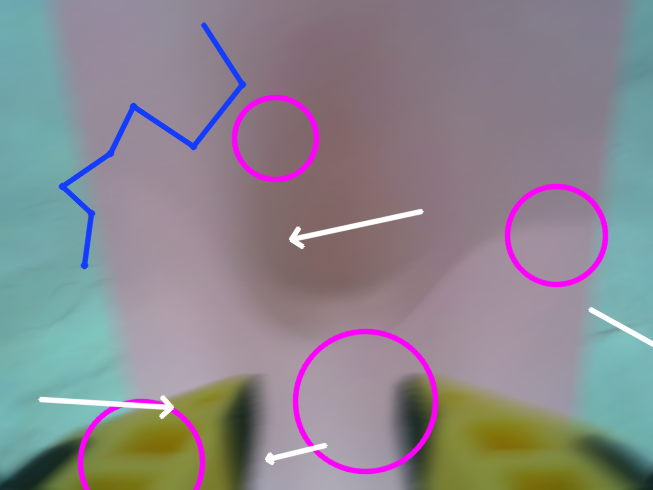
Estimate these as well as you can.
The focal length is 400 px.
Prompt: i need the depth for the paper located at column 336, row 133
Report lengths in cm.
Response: 12.1cm

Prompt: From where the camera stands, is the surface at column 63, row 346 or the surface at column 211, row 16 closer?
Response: The surface at column 211, row 16

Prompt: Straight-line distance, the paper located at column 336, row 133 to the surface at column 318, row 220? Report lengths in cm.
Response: 2.8cm

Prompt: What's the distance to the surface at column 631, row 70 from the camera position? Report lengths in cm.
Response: 10.6cm

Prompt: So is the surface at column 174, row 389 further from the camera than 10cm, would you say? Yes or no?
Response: Yes

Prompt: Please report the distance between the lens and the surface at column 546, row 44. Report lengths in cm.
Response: 10.6cm

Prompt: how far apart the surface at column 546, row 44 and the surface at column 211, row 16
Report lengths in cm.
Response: 9.2cm

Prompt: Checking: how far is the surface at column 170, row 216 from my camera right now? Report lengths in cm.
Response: 13.8cm

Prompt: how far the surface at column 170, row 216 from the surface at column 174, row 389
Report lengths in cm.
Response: 7.7cm

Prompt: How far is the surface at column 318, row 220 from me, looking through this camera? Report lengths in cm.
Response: 13.2cm

